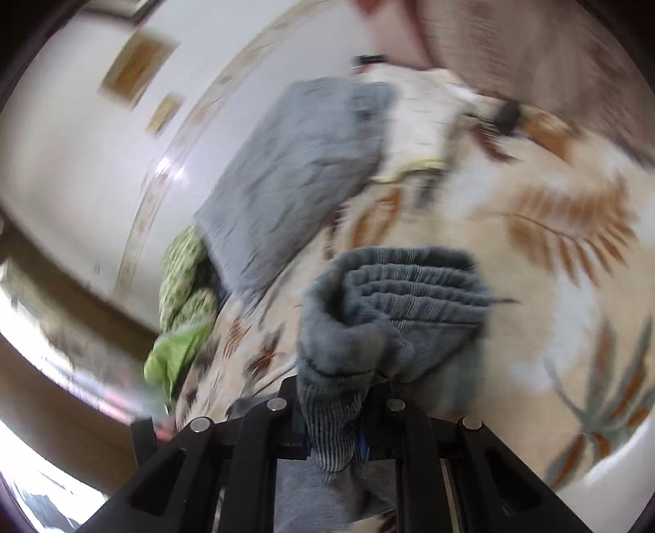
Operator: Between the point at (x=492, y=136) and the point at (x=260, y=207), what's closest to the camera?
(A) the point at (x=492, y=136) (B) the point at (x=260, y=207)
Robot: A
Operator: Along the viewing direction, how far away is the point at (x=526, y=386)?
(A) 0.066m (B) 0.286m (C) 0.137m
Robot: C
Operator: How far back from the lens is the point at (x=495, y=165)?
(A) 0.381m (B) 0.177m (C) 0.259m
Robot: C
